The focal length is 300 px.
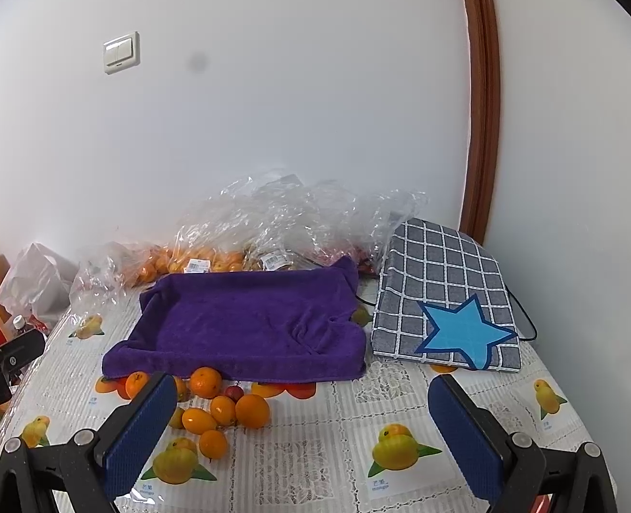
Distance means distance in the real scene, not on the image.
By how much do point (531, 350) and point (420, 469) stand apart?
29.9 cm

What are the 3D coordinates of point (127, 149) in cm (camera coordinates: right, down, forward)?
(-42.1, -25.7, 54.4)

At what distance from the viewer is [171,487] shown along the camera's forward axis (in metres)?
0.21

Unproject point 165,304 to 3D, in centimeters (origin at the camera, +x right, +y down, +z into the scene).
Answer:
(-26.8, 8.1, 47.4)

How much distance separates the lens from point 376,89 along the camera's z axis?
0.56 meters

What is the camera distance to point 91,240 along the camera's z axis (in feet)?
2.03

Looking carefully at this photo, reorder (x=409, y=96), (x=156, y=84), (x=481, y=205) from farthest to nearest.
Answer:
(x=481, y=205), (x=409, y=96), (x=156, y=84)

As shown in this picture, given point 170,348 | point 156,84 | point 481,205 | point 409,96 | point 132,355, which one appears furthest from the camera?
point 481,205

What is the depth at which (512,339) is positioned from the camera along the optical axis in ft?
1.20

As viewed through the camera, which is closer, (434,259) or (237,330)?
(237,330)

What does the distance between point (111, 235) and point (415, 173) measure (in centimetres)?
76.7

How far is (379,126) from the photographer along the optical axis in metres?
0.60

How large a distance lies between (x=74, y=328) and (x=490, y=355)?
2.352 feet

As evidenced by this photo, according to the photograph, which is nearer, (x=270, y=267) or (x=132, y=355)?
(x=132, y=355)

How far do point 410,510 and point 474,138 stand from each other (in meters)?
0.73

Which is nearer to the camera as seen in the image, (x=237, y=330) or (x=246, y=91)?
(x=237, y=330)

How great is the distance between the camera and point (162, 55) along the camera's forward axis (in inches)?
18.18

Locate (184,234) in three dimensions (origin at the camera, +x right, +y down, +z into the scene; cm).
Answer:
(-28.2, -5.3, 59.7)

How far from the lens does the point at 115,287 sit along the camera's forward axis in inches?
19.37

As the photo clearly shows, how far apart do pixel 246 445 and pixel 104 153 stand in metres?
0.68

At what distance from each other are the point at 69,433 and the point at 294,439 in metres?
0.31

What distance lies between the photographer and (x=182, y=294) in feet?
1.68

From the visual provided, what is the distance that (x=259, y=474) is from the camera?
0.24 metres
